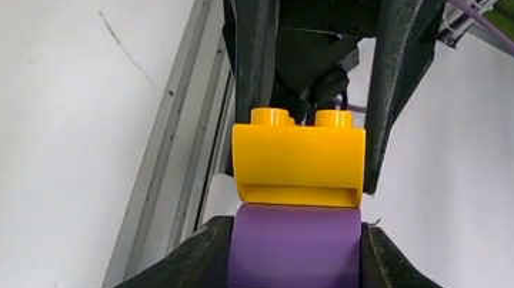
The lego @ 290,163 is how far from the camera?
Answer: The camera is 135 millimeters from the lego @ 290,163.
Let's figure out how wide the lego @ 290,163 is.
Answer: About 20 millimeters, judging by the image.
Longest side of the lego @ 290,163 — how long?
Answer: Approximately 32 millimeters.
